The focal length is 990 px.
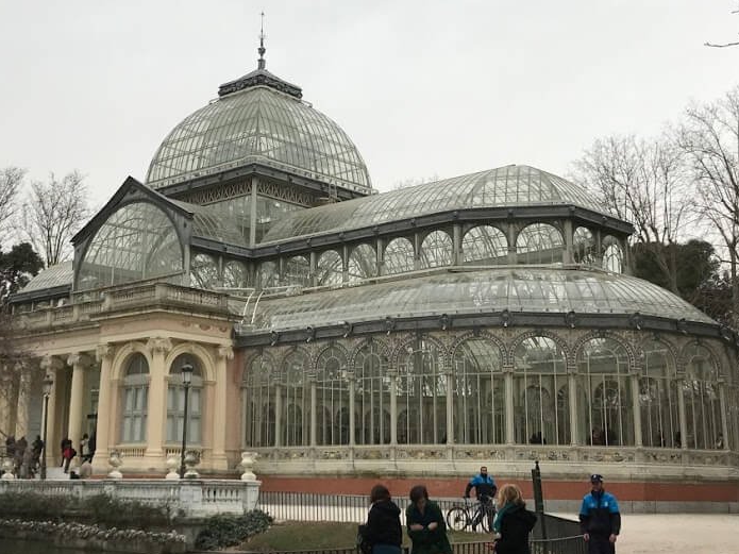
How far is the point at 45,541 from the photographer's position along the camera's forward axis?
28452 mm

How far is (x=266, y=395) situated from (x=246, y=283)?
705 centimetres

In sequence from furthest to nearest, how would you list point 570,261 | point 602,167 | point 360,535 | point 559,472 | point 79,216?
point 79,216, point 602,167, point 570,261, point 559,472, point 360,535

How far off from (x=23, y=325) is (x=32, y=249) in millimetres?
18647

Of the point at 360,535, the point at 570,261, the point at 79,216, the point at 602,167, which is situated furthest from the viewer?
the point at 79,216

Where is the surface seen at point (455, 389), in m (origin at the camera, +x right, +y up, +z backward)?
(2.68, -3.55, -31.86)

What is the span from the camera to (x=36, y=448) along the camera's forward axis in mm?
35775

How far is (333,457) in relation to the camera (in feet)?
110

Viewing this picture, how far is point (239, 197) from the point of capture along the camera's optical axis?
44.7 metres

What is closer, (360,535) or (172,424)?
(360,535)

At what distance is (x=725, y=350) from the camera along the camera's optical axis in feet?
110

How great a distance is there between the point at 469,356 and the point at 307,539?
32.6 feet

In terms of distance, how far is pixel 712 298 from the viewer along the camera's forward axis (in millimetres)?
45622

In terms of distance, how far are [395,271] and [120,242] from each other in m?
12.6

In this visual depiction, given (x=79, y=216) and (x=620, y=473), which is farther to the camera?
(x=79, y=216)

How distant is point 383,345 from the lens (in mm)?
33209

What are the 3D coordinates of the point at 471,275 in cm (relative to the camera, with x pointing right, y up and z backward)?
(352, 6, -3502)

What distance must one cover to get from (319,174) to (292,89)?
6.61 meters

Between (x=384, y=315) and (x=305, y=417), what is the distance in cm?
466

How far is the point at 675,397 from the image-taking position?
105 ft

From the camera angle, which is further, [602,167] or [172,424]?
[602,167]

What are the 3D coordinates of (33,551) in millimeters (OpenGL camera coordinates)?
(-8974, -7316, -26135)

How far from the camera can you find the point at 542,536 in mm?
15694
